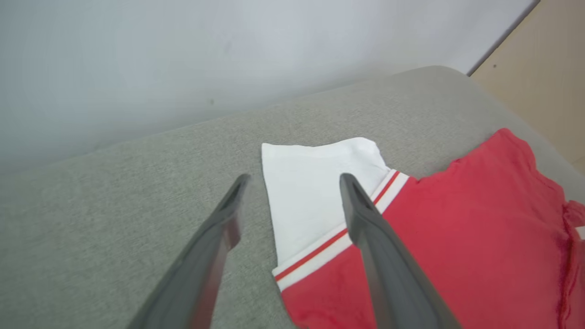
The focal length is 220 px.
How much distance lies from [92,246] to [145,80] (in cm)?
24.5

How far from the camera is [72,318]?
0.112 meters

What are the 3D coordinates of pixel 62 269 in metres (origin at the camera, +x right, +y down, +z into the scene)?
(-0.135, 0.067, 0.124)

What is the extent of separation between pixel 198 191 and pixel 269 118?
0.125 meters

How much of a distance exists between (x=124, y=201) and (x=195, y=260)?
0.134 metres

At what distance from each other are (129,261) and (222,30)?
29.7 centimetres

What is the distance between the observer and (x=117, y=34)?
0.799ft

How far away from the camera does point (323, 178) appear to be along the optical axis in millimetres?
220

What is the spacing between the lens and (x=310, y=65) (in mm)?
450

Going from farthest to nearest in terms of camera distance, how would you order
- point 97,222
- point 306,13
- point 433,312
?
point 306,13
point 97,222
point 433,312

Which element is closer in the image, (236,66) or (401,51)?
(236,66)

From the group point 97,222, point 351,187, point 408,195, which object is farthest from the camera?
point 408,195

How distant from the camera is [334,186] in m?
0.218

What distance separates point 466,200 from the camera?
0.830ft

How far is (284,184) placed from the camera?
0.670ft

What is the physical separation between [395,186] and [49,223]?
0.291 metres

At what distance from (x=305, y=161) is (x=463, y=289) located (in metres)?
0.181

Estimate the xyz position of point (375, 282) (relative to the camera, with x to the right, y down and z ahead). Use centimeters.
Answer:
(2.6, 3.8, 6.7)

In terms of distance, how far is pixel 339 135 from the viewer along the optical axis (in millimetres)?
277

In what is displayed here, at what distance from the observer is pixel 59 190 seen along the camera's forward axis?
154 mm

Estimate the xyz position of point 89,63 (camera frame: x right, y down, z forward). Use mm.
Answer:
(-234, -110, 250)

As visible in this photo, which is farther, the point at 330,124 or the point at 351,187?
the point at 330,124
